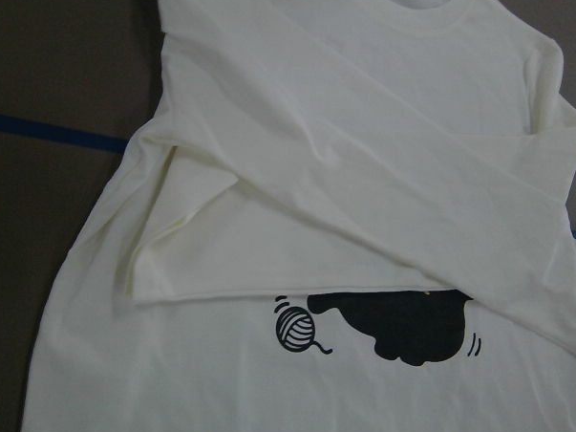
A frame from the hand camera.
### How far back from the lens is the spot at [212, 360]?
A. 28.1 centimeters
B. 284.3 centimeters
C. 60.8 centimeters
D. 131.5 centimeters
A

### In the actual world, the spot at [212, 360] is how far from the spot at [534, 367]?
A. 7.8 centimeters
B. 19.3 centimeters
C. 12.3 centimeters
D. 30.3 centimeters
D

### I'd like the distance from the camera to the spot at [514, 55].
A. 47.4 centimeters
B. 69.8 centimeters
A

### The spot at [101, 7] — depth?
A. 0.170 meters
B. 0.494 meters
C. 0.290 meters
C

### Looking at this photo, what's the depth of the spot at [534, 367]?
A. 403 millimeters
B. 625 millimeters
A

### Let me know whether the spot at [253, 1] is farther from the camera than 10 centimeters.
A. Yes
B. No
A

